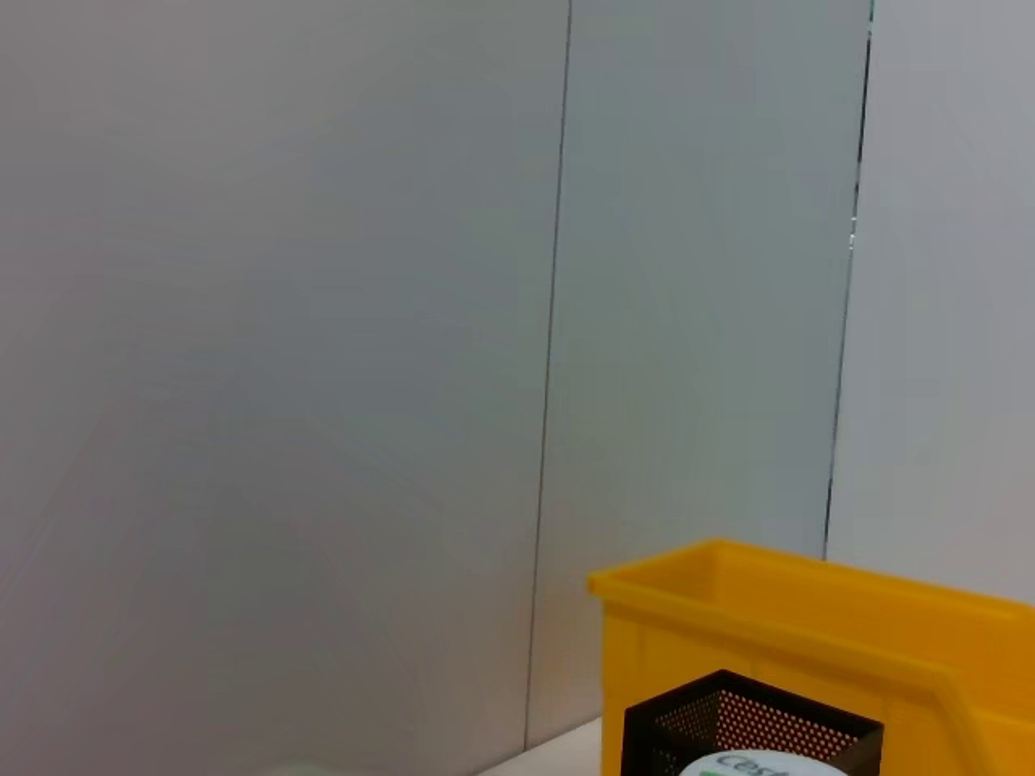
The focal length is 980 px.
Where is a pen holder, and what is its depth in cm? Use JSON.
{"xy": [752, 729], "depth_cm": 41.0}
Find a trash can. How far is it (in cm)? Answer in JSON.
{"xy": [809, 607], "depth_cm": 57.3}
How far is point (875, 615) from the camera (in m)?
0.551
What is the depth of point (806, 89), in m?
0.764
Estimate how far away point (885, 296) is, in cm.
84.2
